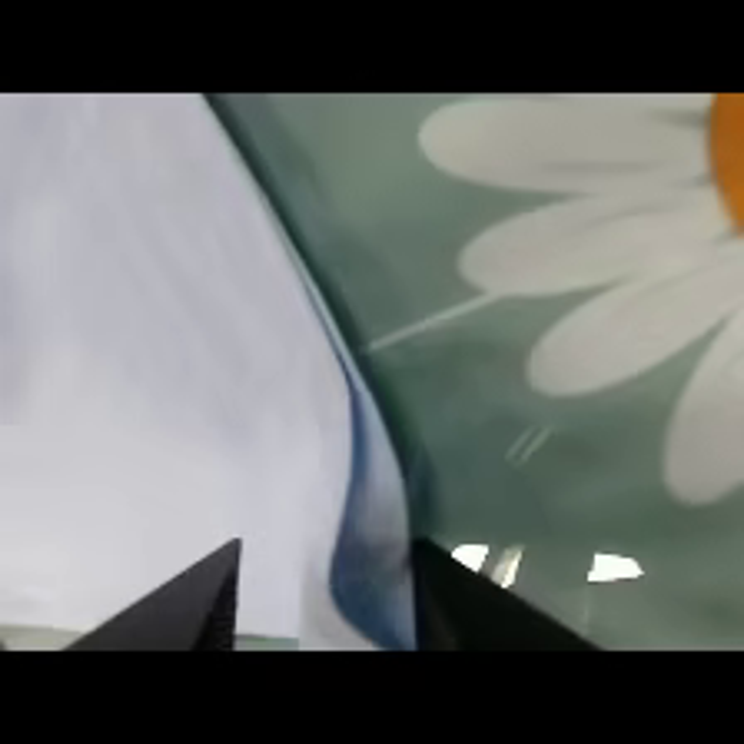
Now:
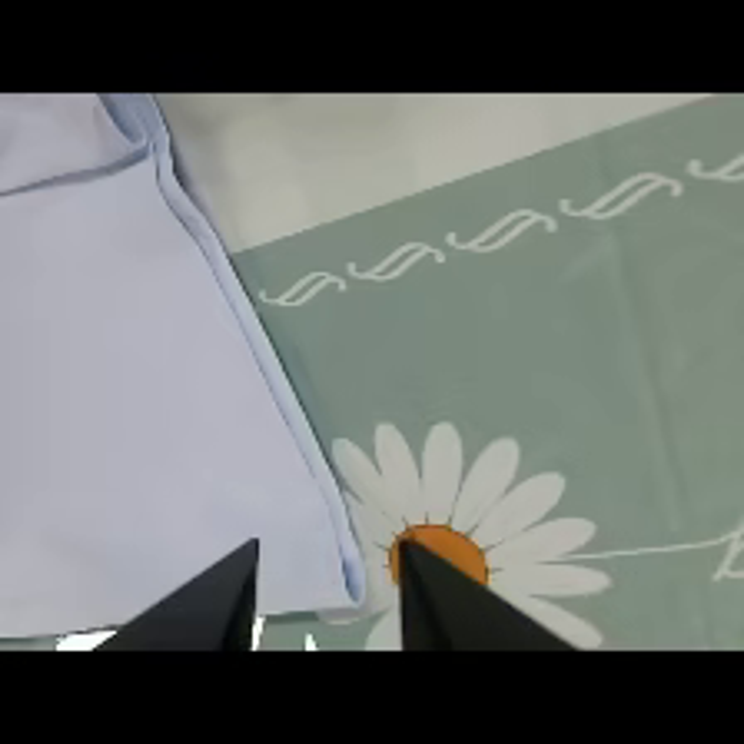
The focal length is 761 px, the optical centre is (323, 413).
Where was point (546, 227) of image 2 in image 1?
out of view
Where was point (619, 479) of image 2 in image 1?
out of view
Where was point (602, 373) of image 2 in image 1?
out of view
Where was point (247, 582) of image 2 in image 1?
on the gripper
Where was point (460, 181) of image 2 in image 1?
out of view
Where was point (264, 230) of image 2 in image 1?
out of view
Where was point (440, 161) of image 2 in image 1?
out of view
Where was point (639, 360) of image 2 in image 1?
out of view
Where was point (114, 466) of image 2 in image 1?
out of view
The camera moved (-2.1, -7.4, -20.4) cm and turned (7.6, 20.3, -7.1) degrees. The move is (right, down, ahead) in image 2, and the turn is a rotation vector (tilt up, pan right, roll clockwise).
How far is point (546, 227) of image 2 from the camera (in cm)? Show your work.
In image 1: out of view, so can't triangulate
Depth ≈ 24.0 cm
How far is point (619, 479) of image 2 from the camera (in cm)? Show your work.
In image 1: out of view, so can't triangulate
Depth ≈ 26.7 cm
